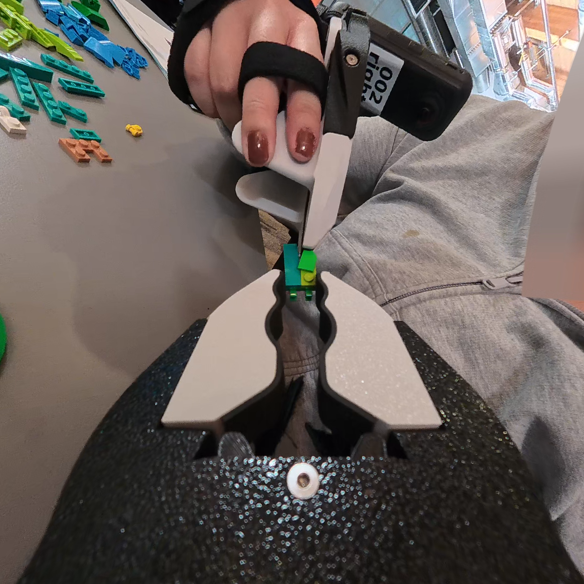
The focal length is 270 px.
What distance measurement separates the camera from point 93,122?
8.23 inches

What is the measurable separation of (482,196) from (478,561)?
27.4cm

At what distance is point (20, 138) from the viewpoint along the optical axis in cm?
15.9

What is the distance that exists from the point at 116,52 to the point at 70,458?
0.364m

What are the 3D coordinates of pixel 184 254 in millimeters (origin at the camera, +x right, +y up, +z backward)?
(-76, 27, -196)

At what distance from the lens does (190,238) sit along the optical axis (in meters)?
0.210

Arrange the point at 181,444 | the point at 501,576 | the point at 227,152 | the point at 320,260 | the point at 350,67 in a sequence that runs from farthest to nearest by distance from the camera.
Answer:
the point at 227,152
the point at 320,260
the point at 350,67
the point at 181,444
the point at 501,576

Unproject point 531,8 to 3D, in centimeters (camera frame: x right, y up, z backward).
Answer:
(319.4, 378.1, -350.6)

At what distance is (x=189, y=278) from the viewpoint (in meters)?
0.187

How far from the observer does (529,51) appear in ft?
12.456

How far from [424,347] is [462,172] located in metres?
0.239

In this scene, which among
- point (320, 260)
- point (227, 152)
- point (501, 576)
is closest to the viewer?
point (501, 576)

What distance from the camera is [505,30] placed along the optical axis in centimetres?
385.0

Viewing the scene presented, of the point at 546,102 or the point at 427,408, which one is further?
the point at 546,102

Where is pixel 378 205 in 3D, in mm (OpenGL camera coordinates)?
(93, 92, -283)

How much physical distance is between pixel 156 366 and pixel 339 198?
10.9cm

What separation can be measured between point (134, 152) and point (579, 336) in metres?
0.336

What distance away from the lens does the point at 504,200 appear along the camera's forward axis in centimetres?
22.7

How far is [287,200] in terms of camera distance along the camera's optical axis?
0.167 meters

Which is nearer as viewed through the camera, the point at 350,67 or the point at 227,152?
the point at 350,67

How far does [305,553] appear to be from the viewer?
41mm

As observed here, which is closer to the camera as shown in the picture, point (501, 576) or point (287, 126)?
point (501, 576)

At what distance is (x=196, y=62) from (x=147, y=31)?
35.6 cm
